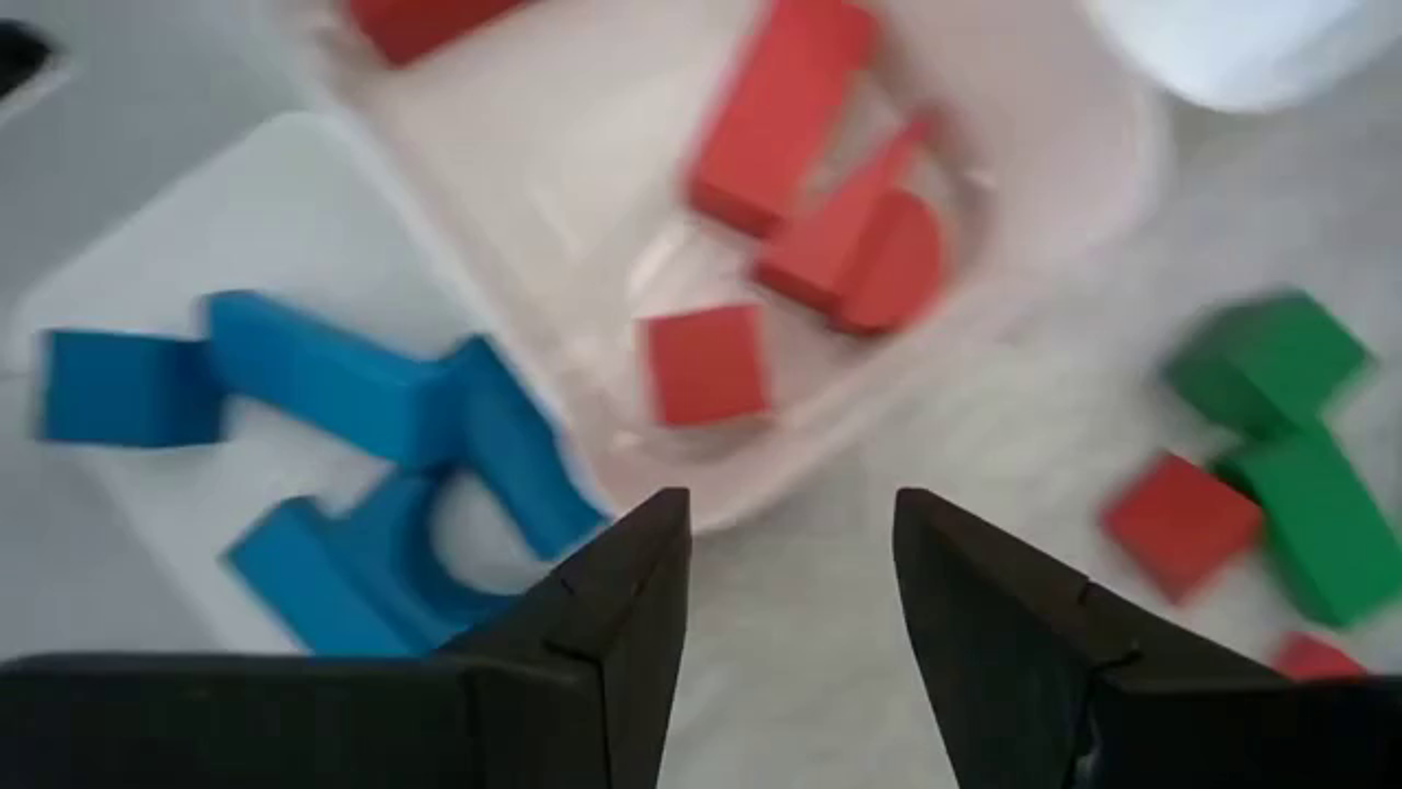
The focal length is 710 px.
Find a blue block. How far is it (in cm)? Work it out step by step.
Position in the image: (134, 395)
Edge pixels: (130, 444), (138, 335)
Size in pixels = √((138 - 130)² + (444 - 335)²) = 109 px
Physical size ≈ 2.8 cm
Depth = focal length × physical size / size in pixels = 710 × 2.8 / 109 = 18.2 cm
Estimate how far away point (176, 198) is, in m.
0.210
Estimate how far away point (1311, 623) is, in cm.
22.2
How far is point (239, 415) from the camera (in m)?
0.212
